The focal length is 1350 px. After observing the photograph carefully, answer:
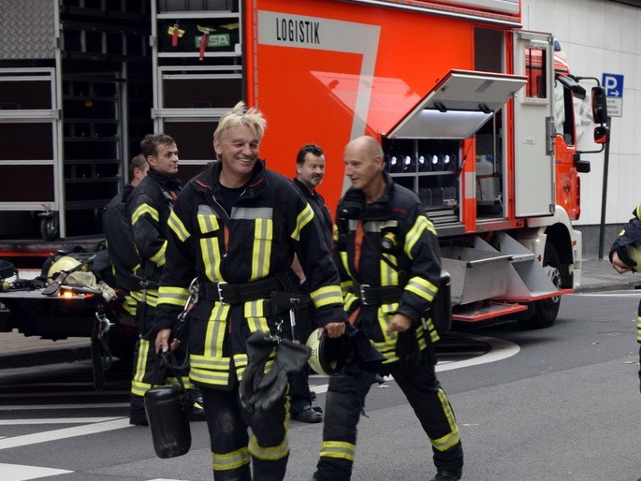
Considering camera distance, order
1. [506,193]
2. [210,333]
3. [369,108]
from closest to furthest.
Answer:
[210,333], [369,108], [506,193]

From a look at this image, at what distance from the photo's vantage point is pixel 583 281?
20.8 meters

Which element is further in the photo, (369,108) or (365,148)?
(369,108)

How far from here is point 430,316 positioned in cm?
678

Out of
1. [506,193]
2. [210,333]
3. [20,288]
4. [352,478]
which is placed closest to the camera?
[210,333]

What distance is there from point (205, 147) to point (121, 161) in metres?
1.78

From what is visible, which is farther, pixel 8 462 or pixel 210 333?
pixel 8 462

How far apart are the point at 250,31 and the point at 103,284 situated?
7.43 feet

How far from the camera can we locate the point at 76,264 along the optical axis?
9.91m

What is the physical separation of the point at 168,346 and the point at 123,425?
10.5ft

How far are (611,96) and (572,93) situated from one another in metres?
8.91

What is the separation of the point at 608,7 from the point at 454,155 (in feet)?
45.6

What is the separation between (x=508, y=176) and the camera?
1390 cm

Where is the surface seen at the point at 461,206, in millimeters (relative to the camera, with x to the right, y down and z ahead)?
(1377, -333, 13127)

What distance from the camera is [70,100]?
11.5 m

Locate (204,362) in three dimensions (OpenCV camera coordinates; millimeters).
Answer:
(-517, 544, 6009)

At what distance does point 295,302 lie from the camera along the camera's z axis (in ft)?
20.1

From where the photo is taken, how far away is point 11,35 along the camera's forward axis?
433 inches

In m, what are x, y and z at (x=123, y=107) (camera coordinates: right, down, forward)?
(-1.78, -1.20, 12.18)

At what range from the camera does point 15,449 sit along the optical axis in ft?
26.9

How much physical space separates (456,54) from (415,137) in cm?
122

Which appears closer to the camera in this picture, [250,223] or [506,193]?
[250,223]

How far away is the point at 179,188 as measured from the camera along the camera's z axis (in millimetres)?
9239
